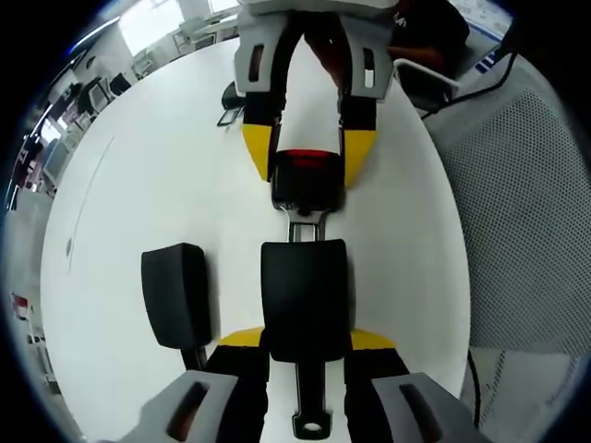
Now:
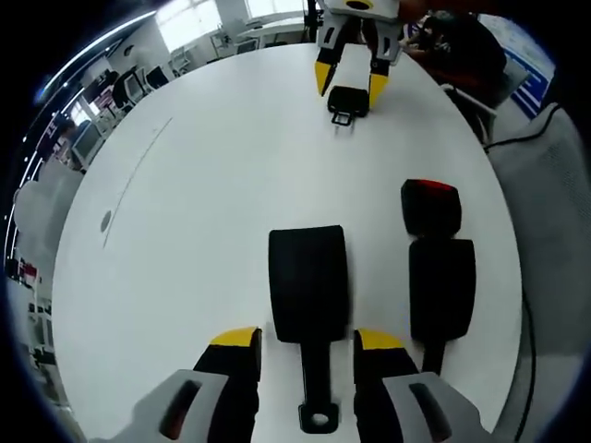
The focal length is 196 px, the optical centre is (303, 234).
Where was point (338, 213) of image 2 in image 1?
[210, 215]
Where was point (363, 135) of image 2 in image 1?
hidden
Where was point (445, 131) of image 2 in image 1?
hidden
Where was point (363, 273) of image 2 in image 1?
[230, 277]
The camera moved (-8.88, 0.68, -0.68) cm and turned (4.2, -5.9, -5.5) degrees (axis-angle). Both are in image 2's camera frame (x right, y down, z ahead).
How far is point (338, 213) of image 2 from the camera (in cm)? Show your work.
Same point in image 1: (210, 215)
Lens distortion: too large to triangulate
Depth ≈ 16.3 cm
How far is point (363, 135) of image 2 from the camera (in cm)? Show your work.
Same point in image 1: hidden, so can't triangulate
Depth ≈ 19.5 cm
